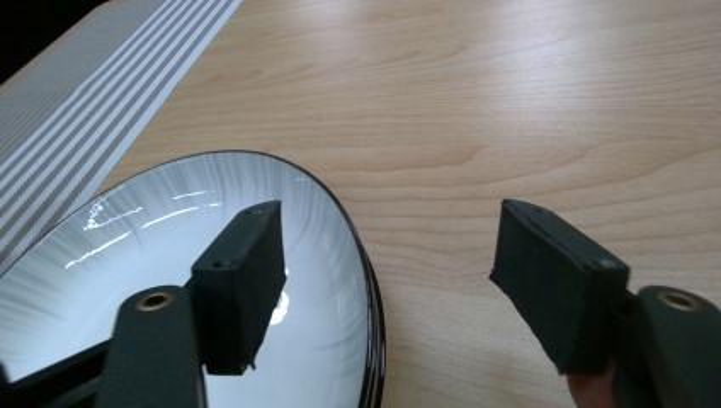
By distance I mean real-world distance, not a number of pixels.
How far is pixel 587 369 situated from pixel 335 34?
1.004 feet

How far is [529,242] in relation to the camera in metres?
0.086

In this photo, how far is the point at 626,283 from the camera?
0.068 metres

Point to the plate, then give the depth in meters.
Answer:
[169,255], 0.181 meters

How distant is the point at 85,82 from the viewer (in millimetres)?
405

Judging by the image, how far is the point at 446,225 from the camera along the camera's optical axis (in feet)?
0.584

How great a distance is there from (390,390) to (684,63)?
0.752 ft

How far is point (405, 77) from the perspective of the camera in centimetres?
25.5

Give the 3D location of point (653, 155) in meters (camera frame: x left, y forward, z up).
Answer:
(-0.138, 0.172, 0.023)

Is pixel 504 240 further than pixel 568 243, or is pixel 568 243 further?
pixel 504 240

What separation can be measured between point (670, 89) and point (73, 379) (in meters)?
0.265

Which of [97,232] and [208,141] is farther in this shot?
[208,141]

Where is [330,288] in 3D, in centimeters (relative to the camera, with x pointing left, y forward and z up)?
(1.2, 15.3, -3.4)

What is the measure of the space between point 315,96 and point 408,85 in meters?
0.068

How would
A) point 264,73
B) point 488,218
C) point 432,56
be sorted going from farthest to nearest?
1. point 264,73
2. point 432,56
3. point 488,218

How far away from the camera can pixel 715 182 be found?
0.515ft

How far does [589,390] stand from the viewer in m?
0.077

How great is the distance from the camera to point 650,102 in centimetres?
19.0
